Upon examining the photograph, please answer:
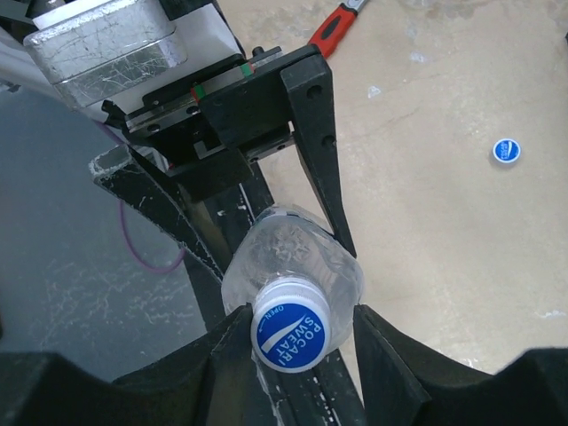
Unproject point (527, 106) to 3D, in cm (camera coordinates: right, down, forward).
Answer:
(28.9, -12.6, 43.6)

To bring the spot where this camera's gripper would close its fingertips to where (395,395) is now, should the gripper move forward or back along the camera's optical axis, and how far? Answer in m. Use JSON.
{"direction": "back", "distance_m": 0.075}

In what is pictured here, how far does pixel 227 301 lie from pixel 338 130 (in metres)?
0.36

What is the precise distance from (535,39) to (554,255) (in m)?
0.26

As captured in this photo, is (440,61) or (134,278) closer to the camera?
(440,61)

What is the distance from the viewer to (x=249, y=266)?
18.5 centimetres

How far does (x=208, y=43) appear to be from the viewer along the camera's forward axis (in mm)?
166

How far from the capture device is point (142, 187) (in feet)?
0.62

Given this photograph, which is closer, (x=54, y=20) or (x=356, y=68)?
(x=54, y=20)

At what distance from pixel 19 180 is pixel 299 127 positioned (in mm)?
643

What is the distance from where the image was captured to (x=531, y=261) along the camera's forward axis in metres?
0.41

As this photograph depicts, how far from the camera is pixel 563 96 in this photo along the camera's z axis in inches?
16.76

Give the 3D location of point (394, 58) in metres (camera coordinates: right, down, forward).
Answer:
(0.146, -0.204, 0.498)

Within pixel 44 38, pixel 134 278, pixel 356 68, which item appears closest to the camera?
pixel 44 38

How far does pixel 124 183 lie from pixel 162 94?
4.4 cm

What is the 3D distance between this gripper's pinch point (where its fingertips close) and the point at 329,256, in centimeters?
4.5

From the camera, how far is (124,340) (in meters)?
0.55

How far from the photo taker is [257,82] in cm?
17.7

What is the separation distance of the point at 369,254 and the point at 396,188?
0.09m

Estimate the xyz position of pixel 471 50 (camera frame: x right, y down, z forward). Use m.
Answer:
(0.236, -0.205, 0.468)

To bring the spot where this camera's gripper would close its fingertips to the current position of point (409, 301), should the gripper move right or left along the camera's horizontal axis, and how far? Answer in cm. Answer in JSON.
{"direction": "right", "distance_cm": 14.0}

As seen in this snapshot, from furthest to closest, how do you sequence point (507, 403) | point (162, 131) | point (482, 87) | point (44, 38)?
point (482, 87) → point (162, 131) → point (44, 38) → point (507, 403)

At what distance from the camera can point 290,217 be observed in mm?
197

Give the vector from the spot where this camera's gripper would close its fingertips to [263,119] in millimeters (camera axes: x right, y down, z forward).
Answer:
(-18, -87, 60)

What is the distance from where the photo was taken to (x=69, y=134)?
2.100 ft

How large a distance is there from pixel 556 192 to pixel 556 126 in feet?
0.26

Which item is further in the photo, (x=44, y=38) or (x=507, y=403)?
(x=44, y=38)
